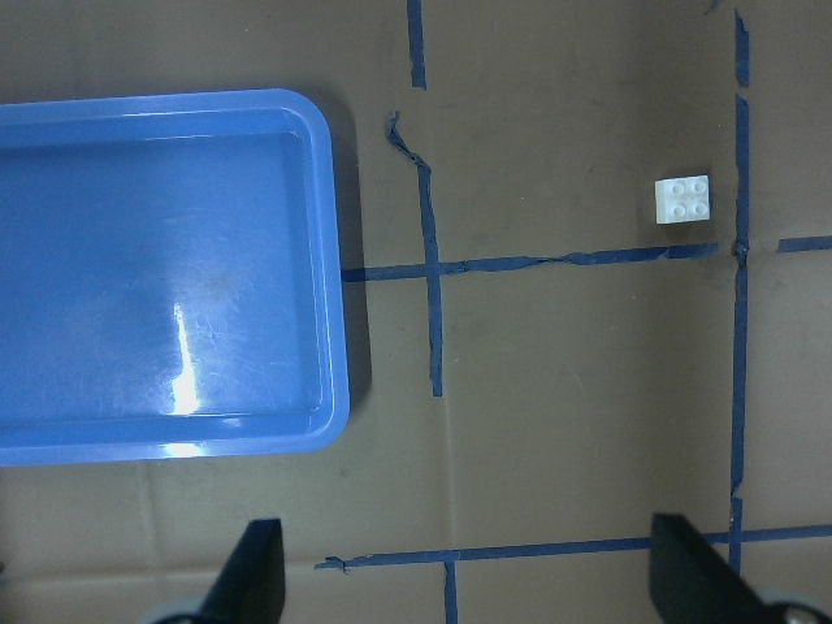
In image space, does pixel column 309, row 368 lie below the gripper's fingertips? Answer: No.
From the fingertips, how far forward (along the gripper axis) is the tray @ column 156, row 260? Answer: Looks like 31.2 centimeters.
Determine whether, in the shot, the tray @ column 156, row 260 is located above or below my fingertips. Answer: The tray @ column 156, row 260 appears above the fingertips in the shot.
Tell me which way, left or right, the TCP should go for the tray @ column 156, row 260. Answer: That's left.
